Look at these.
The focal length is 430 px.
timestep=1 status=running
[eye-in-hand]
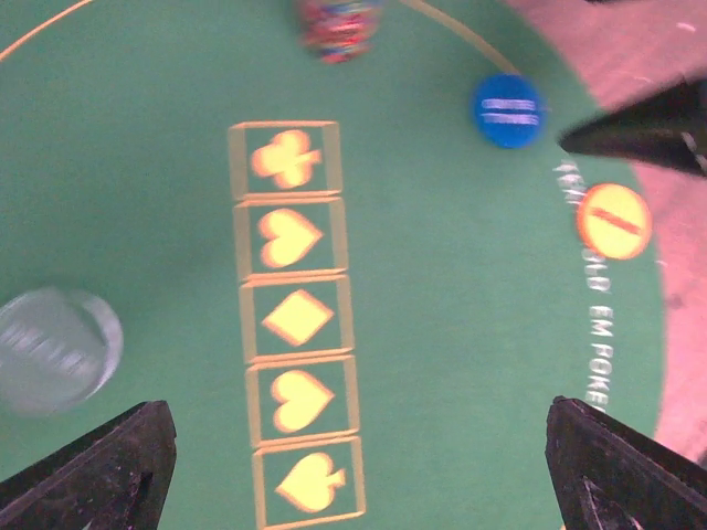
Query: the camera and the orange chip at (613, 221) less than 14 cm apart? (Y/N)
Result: N.
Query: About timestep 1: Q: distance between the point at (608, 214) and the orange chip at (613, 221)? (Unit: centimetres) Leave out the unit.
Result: 0.6
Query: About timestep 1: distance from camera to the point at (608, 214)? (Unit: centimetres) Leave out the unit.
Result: 28.1
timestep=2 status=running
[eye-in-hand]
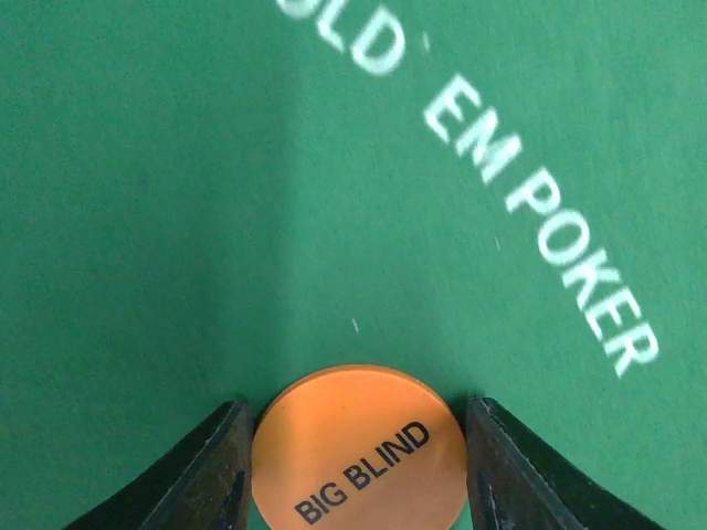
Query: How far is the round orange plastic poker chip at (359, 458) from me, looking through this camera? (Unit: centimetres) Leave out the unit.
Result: 9.0
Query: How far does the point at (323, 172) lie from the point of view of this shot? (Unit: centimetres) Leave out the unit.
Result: 8.7
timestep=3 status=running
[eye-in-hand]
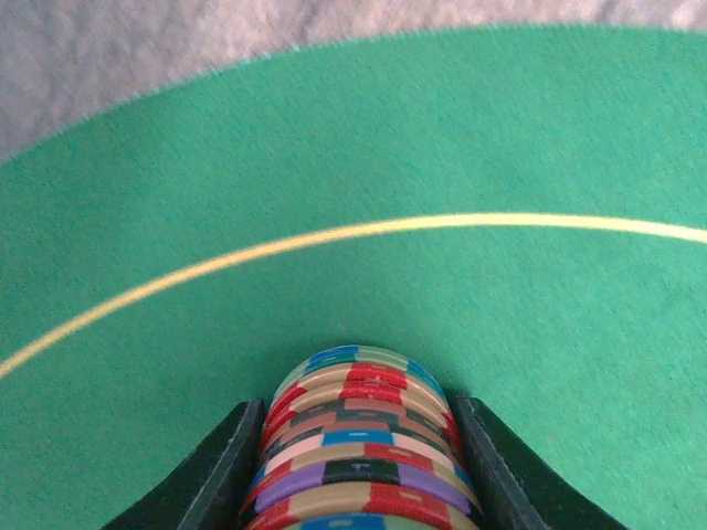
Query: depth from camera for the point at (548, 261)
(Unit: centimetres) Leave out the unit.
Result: 8.8
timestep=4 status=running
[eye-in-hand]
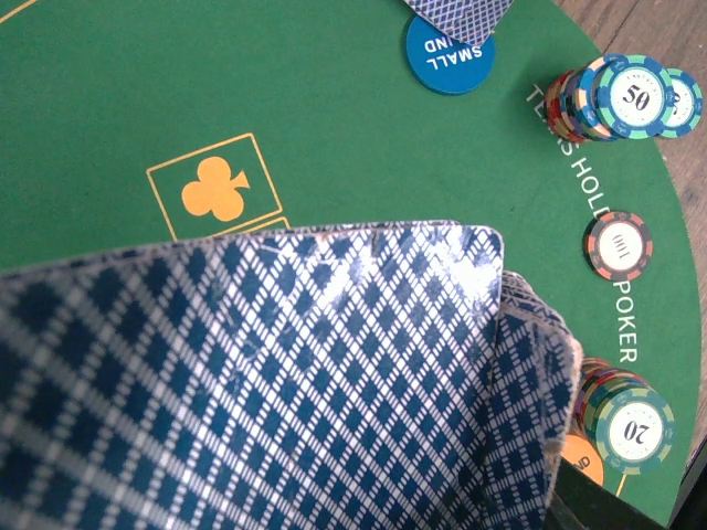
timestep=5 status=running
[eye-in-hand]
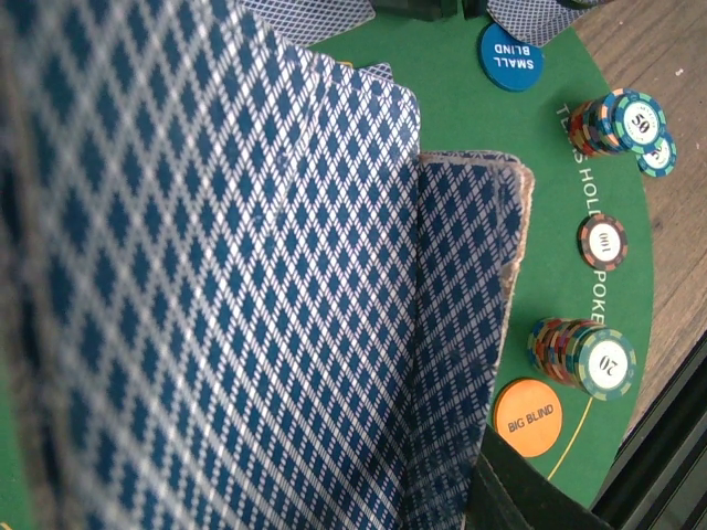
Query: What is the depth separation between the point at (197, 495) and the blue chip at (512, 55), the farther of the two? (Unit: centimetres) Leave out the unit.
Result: 24.2
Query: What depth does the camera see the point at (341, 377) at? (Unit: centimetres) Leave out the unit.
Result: 6.3
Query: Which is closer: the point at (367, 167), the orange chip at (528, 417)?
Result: point at (367, 167)
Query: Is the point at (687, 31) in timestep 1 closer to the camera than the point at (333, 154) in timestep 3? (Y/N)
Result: N.
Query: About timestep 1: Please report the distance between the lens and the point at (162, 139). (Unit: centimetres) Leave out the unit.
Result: 23.8
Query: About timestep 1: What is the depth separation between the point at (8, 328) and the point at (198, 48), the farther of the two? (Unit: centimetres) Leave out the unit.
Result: 3.6
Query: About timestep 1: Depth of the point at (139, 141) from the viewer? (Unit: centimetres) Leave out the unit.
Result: 23.6
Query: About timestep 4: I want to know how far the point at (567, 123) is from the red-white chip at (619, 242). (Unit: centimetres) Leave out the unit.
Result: 7.4
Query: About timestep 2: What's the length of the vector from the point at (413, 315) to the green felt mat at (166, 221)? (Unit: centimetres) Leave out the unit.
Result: 5.5
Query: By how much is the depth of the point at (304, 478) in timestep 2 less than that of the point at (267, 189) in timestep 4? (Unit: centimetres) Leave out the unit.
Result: 13.0
